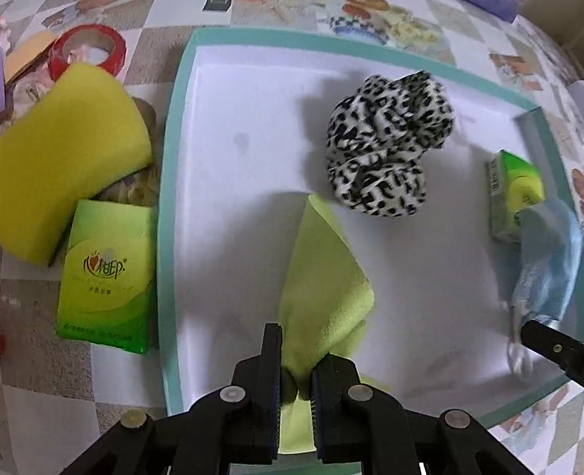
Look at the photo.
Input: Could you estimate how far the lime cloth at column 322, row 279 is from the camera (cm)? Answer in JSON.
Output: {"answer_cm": 12.3}
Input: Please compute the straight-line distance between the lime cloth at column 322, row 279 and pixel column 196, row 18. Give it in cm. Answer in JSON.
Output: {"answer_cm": 21.3}
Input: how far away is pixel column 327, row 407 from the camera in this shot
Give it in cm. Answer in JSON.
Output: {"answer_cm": 7.6}
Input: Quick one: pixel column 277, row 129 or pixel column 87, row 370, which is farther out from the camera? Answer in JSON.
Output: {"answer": "pixel column 277, row 129"}
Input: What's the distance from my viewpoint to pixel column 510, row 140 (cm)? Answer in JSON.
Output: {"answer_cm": 22.2}
